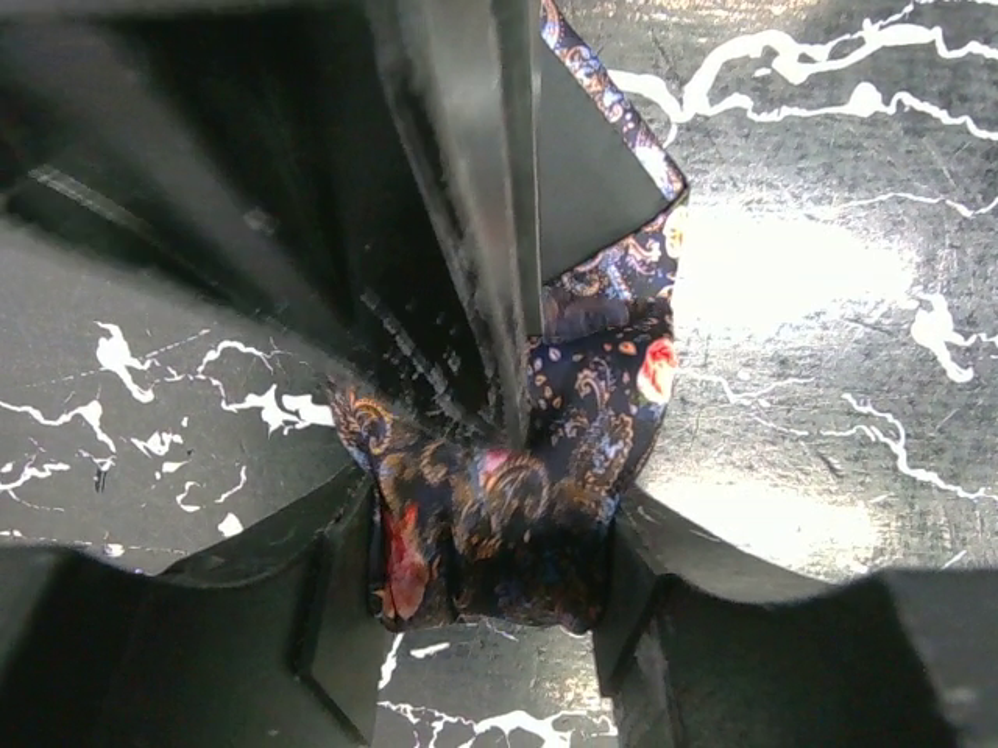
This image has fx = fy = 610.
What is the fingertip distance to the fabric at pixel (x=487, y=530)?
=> It measures 43 millimeters.
